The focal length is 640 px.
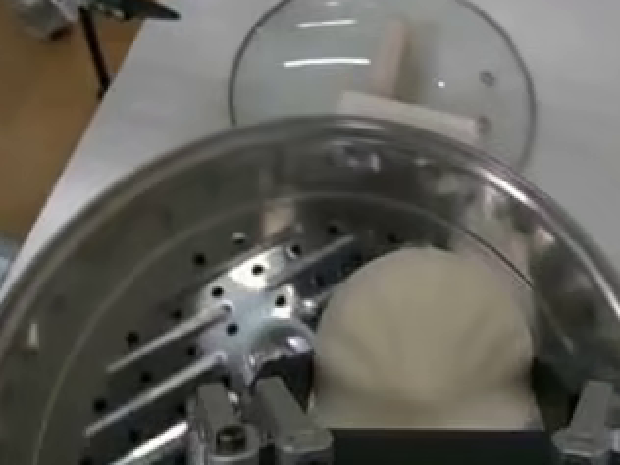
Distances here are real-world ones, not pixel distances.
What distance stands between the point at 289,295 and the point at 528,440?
0.218 metres

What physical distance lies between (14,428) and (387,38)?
1.280 feet

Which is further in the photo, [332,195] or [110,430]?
[332,195]

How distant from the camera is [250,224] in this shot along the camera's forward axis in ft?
1.243

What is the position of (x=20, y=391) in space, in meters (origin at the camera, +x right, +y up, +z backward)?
(-0.127, -0.070, -0.305)

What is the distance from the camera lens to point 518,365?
8.65 inches

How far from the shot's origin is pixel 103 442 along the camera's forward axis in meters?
0.334

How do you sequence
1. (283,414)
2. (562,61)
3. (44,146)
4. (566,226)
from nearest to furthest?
(283,414) < (566,226) < (562,61) < (44,146)

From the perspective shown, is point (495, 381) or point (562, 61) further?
point (562, 61)

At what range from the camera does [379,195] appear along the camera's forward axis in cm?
37.3

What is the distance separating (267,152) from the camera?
0.330m

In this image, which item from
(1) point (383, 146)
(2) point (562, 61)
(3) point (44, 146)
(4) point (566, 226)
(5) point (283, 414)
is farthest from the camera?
(3) point (44, 146)

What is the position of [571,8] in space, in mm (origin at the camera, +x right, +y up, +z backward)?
(274, 234, -637)

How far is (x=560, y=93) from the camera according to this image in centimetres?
59.3

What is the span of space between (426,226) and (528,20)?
0.371 meters

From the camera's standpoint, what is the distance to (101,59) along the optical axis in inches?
50.30

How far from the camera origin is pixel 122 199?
31.1cm

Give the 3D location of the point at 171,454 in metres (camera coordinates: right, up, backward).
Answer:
(-0.067, -0.109, -0.331)

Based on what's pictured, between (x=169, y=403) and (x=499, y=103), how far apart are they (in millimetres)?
402

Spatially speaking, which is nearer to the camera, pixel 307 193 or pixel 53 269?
pixel 53 269

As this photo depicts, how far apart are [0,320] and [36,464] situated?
0.078 meters

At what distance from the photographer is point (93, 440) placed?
0.334 m

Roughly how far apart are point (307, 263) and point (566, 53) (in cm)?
40.5
